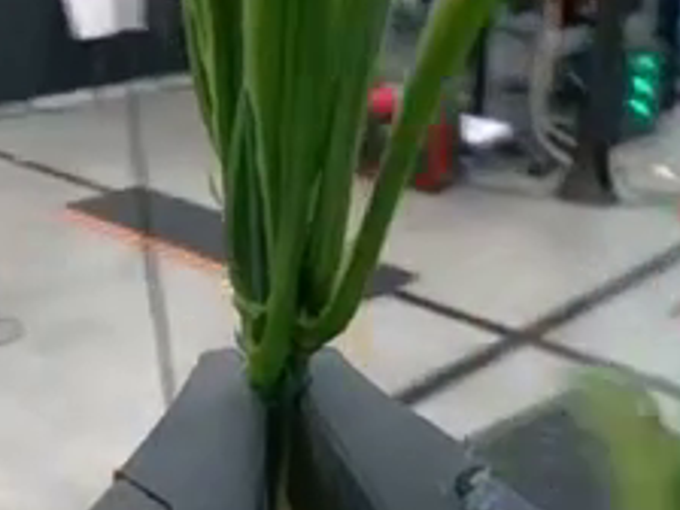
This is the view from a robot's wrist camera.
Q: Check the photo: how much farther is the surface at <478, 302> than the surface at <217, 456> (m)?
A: 3.09
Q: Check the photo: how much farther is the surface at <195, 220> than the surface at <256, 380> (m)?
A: 3.69
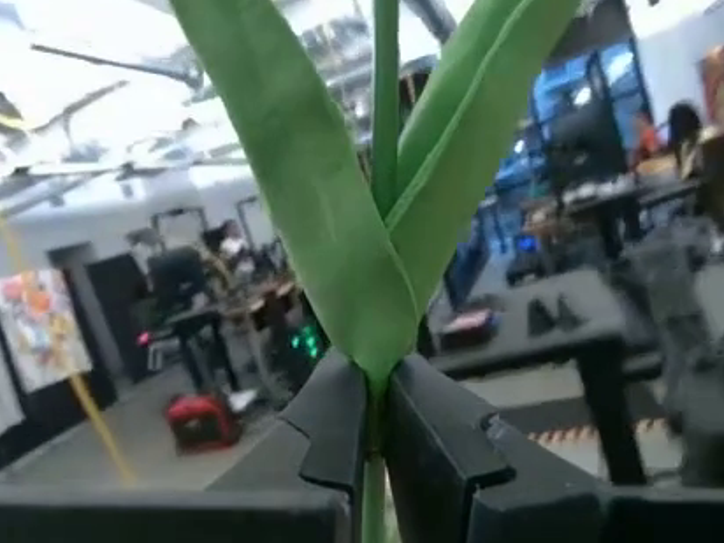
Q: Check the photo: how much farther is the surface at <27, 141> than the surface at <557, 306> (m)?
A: 2.86
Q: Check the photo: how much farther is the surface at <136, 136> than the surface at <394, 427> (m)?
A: 4.84
